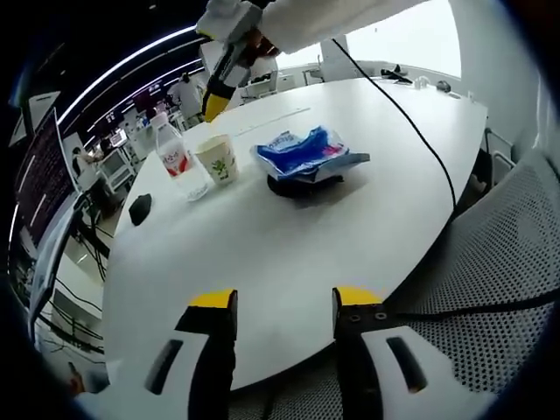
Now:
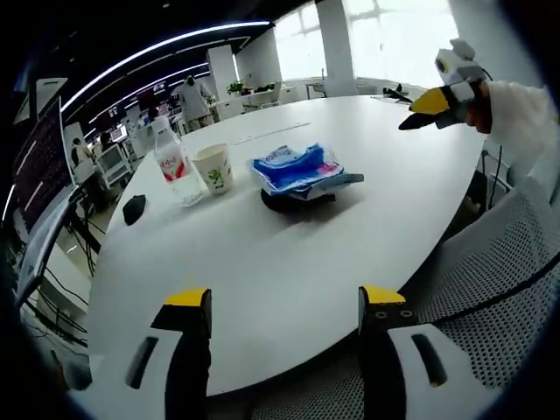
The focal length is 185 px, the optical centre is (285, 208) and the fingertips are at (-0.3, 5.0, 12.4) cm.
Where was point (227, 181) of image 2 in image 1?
[232, 171]
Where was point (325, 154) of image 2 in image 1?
[329, 136]
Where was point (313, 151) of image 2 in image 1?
[317, 134]
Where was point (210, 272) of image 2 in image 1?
[222, 266]
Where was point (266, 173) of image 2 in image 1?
[271, 158]
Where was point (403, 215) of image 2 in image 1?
[411, 193]
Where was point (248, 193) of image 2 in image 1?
[254, 182]
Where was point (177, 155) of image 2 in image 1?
[179, 149]
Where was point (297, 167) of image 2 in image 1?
[301, 151]
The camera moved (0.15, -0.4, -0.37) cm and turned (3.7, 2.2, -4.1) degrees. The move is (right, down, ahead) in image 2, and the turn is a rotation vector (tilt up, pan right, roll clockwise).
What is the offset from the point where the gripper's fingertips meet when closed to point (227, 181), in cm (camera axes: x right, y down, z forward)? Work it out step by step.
Match in image 1: (232, 171)
Lens distortion: small
Corrected for the turn = (232, 171) rotated by (-3.7, -2.2, 4.1) degrees = (227, 179)
Disparity in y = 179 − 181 = -2 px, too small to triangulate
Depth by eye ≈ 33.4 cm
Right of the camera ≈ -10.9 cm
Down from the camera ≈ -5.2 cm
From the fingertips = (right, down, depth) − fingertips = (-10.9, -5.2, 33.4) − (-0.3, 5.0, 12.4) = (-10.6, -10.2, 21.0) cm
If I closed now, would that point be between the fingertips? no
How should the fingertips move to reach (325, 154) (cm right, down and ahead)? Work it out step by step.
Match in image 1: (329, 136)
Lens distortion: small
Corrected for the turn = (329, 136) rotated by (-3.7, -2.2, 4.1) degrees = (325, 153)
Disparity in y = 153 − 154 = -1 px, too small to triangulate
Depth by eye ≈ 30.0 cm
Right of the camera ≈ 6.9 cm
Down from the camera ≈ -9.3 cm
From the fingertips = (right, down, depth) − fingertips = (6.9, -9.3, 30.0) − (-0.3, 5.0, 12.4) = (7.2, -14.3, 17.6) cm
If I closed now, would that point be between the fingertips? no
